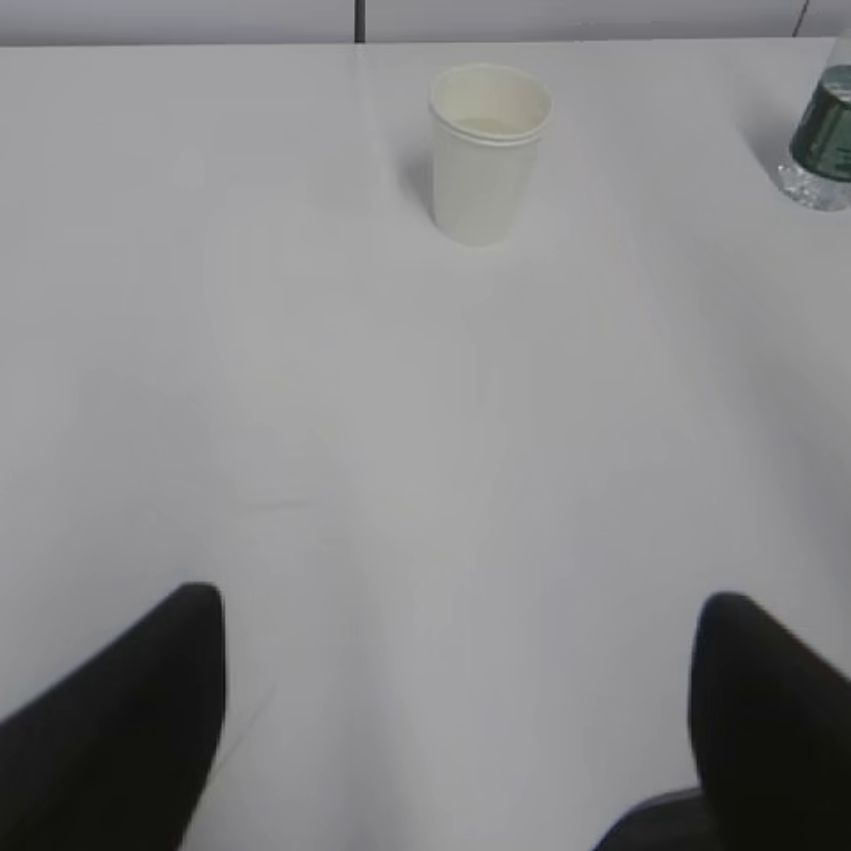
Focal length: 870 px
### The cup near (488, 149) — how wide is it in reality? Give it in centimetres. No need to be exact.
Looks like 6 cm.

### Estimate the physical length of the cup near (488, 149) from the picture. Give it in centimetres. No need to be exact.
It comes to about 10 cm.

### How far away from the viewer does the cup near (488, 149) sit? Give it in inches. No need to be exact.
Around 18 in.

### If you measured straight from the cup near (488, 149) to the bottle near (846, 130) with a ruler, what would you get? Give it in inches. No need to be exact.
Roughly 10 in.

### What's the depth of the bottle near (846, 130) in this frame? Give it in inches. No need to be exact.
I'd say 22 in.

